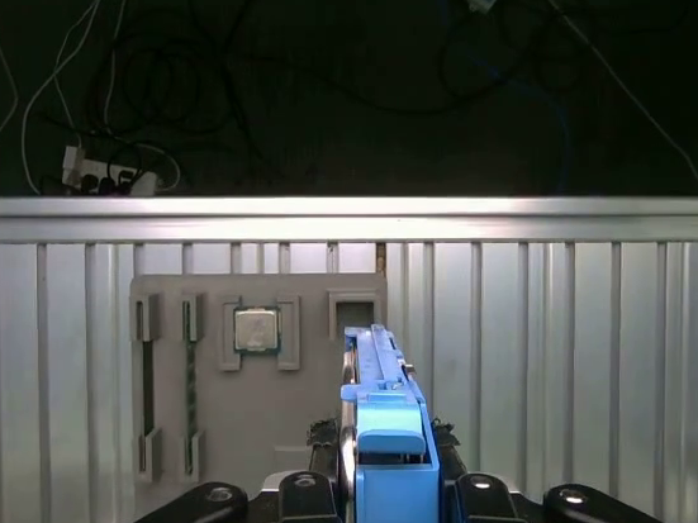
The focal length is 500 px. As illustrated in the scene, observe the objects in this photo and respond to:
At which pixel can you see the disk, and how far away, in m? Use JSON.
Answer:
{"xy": [387, 440], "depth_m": 0.127}

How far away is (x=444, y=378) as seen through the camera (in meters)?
0.42

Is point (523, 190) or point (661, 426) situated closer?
point (661, 426)

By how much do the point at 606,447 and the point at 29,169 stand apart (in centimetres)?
133.3

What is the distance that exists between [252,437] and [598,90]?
1.24m

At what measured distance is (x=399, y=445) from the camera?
0.13m

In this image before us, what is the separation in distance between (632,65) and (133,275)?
4.345 ft

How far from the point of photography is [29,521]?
411mm

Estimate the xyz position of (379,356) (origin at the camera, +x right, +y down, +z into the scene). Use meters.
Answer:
(0.012, 0.036, 0.193)

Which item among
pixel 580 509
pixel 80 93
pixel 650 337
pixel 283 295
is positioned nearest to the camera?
pixel 580 509

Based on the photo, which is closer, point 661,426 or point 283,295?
point 283,295

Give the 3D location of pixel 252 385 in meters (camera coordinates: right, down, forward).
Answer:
(-0.077, 0.100, 0.403)

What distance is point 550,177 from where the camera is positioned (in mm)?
1256

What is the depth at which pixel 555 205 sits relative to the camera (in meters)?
0.41

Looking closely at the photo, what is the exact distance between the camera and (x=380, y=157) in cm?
123.3

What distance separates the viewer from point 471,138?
1.24 meters

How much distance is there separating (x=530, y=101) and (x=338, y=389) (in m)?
1.08

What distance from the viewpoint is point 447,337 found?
1.371 ft
